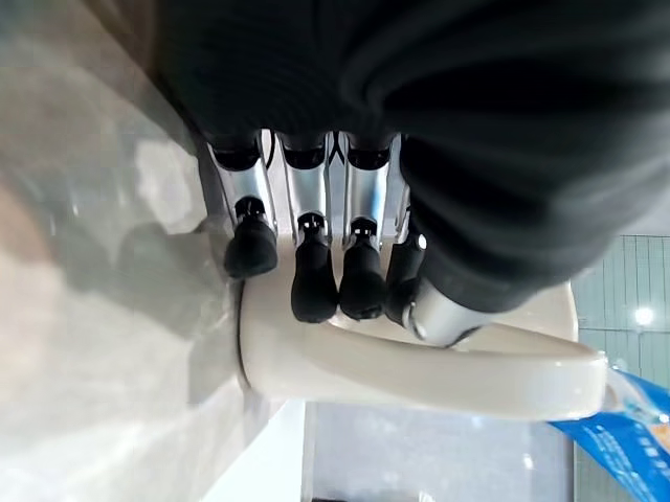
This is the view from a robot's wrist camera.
Is the gap between the camera and the point at <446, 284> smaller than 13 centimetres? Answer: yes
Which one is more in the foreground, the point at <460, 379> or the point at <175, 127>? Answer: Between the point at <460, 379> and the point at <175, 127>, the one closer to the camera is the point at <175, 127>.
Is the point at <113, 456> nearer to the point the photo was taken from than the point at <71, 286>? Answer: no
The point at <71, 286> to the point at <113, 456>, how far in centimeters? Roughly is fine. Answer: Taking depth into account, the point at <71, 286> and the point at <113, 456> are 6 centimetres apart.
Estimate depth: the point at <493, 389>. (in centimeters) Roughly is fine. Answer: From the viewpoint of this photo, the point at <493, 389> is 15 centimetres away.
How far is the point at <332, 372> from me, looking through this camera in centimeters? Roughly is fine. Answer: The camera depth at the point at <332, 372> is 17 centimetres.
How far is the point at <460, 379> located from the point at <332, 372> in centimeters? Roughly is fine. Answer: Straight-line distance, the point at <460, 379> to the point at <332, 372>: 6 centimetres.
